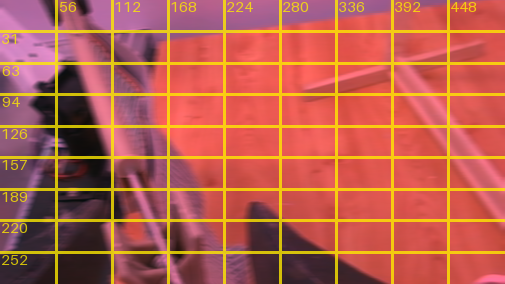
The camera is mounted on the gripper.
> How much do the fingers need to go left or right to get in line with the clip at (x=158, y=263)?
0.2 in to the left
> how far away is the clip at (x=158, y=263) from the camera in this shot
approximately 5.2 in
